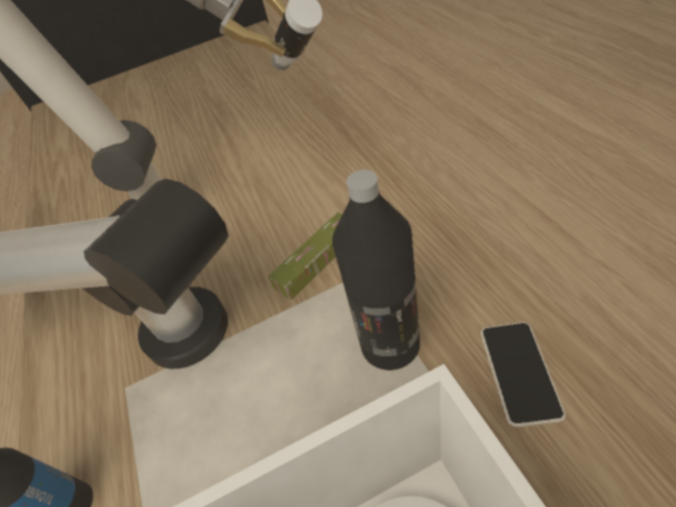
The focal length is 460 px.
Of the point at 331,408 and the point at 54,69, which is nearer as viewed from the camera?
the point at 331,408

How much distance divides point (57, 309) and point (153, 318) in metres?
0.314

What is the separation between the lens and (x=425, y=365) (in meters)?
0.637

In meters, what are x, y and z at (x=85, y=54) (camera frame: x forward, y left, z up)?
(1.413, 0.768, 0.606)

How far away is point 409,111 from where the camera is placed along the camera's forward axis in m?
2.155

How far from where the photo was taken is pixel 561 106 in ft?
6.496

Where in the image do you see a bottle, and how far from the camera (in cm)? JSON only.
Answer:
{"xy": [378, 274], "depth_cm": 48.0}

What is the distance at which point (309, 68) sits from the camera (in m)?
1.284

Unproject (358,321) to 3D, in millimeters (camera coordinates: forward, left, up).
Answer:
(571, -26, -85)

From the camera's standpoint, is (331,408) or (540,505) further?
(331,408)

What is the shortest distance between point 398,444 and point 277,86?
104.5cm

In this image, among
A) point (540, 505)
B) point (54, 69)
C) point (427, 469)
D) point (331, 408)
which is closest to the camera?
point (540, 505)

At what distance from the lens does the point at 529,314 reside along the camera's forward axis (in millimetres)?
661

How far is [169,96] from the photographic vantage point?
4.333 ft

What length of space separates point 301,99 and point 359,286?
2.659 feet

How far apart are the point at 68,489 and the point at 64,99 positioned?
0.541m

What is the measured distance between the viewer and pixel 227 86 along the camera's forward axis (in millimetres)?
1296

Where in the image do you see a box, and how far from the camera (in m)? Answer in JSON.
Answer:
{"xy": [305, 261], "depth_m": 0.757}

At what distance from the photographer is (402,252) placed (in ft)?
1.557
